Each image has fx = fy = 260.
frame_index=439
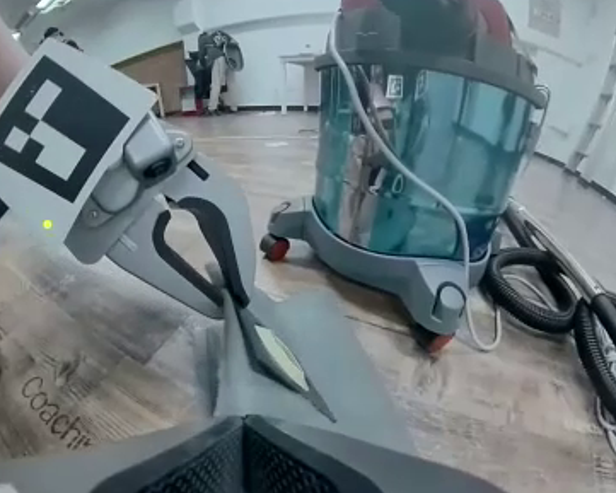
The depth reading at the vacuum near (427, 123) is 0.28 m.
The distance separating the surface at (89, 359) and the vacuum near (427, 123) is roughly 0.51 m.
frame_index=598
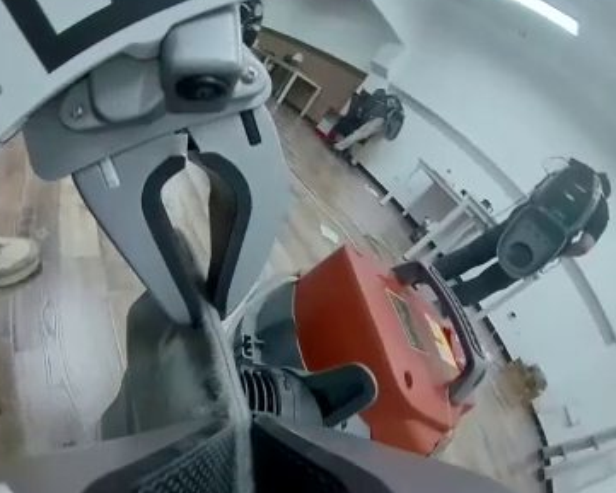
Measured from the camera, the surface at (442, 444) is 0.18 m away.
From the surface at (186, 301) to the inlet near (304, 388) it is 0.09 m.
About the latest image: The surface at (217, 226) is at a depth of 0.14 m.
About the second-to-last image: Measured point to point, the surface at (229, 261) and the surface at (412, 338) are 0.30 m apart.
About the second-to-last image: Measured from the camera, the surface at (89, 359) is 0.24 m away.
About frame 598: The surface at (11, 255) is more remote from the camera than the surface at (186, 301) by 0.21 m.
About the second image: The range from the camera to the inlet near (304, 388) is 0.15 m.
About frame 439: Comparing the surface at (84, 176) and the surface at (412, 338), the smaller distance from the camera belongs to the surface at (84, 176).
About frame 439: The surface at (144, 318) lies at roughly 0.32 m from the camera.
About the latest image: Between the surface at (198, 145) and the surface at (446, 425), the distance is 0.25 m.
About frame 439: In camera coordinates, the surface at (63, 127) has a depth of 0.08 m.
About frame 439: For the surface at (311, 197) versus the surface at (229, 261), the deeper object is the surface at (311, 197).
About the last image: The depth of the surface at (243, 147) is 0.11 m.
